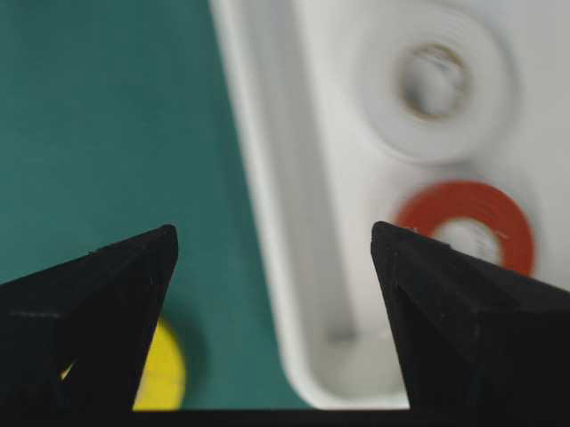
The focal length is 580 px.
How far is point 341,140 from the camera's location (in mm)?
295

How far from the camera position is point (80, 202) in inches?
11.47

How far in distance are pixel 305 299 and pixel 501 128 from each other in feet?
0.442

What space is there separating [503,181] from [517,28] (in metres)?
0.079

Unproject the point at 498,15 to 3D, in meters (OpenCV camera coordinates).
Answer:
(0.111, -0.106, 0.295)

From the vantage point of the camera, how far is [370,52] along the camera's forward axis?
0.896 ft

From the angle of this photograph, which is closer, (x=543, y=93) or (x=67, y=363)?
(x=67, y=363)

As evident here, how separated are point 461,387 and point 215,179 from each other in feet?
0.657

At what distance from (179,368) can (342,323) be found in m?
0.085

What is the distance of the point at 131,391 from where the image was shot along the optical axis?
12.5cm

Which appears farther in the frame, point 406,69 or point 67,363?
point 406,69

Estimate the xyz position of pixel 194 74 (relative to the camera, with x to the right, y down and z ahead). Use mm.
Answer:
(-43, -75, 291)

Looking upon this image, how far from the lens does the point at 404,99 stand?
0.278m

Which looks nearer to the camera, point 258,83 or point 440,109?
point 258,83

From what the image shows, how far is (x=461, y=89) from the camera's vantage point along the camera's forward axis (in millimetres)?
281

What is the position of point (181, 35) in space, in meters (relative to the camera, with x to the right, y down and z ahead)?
(-0.050, -0.094, 0.290)

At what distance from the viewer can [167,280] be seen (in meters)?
0.149

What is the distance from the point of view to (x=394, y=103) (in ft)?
0.903

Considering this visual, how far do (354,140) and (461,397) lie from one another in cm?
19.6

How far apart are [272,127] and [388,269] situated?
144 mm

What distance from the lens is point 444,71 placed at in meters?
0.290

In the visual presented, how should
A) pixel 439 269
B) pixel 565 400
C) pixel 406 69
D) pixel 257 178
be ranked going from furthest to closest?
1. pixel 406 69
2. pixel 257 178
3. pixel 439 269
4. pixel 565 400

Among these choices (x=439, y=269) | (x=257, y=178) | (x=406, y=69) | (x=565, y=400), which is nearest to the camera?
(x=565, y=400)
